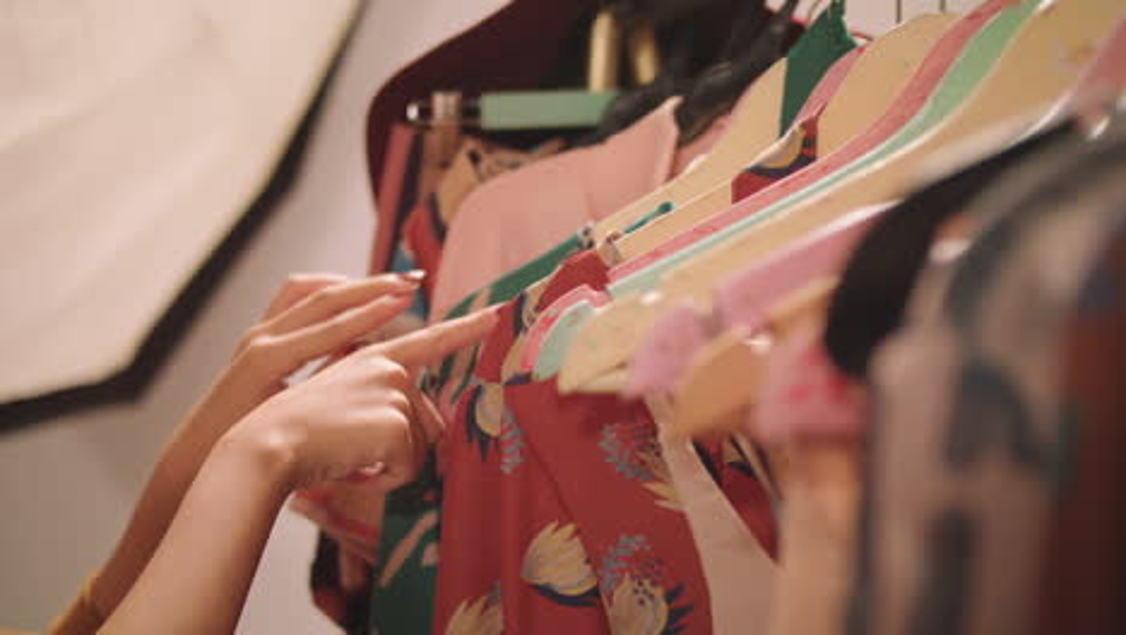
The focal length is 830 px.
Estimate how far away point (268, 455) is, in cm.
38.0
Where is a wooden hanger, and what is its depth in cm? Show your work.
Pixel: (564, 337)
Edges: (535, 366), (992, 10)
Span in pixels = √((992 − 535)² + (366 − 10)²) = 579 px
Physical span ≈ 24.0 cm
Depth = focal length × physical span / span in pixels = 830 × 24.0 / 579 = 34.4 cm
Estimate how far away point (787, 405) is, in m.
0.235
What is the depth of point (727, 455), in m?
0.407
